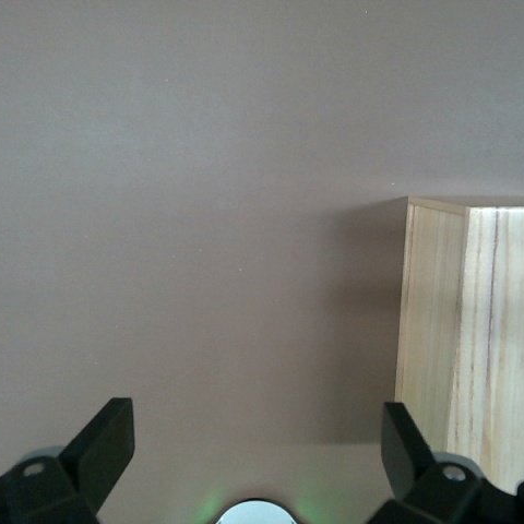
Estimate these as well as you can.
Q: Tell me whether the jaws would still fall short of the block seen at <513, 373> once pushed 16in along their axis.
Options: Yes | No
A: No
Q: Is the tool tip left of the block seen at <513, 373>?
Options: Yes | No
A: Yes
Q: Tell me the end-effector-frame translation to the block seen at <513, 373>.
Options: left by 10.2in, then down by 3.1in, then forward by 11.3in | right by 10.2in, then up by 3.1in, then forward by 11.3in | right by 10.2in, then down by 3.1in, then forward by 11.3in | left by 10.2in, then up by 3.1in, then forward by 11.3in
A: right by 10.2in, then down by 3.1in, then forward by 11.3in
